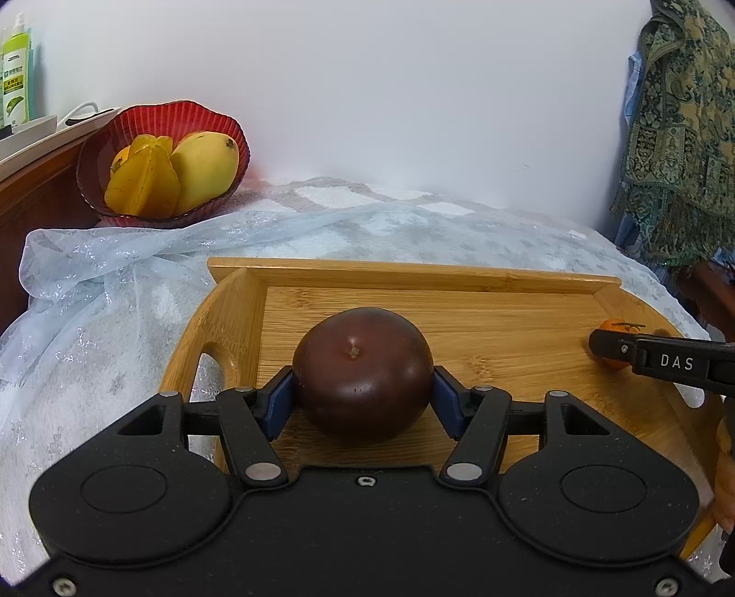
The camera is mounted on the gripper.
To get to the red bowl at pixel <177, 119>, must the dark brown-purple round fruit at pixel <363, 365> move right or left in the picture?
left
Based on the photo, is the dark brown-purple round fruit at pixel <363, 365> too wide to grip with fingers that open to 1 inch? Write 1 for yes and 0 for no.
1
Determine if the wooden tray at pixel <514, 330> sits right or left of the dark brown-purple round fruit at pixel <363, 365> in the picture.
right
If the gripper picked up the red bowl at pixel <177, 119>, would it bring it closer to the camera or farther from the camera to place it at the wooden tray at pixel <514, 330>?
closer
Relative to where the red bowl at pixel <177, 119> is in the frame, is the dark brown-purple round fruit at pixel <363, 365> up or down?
down
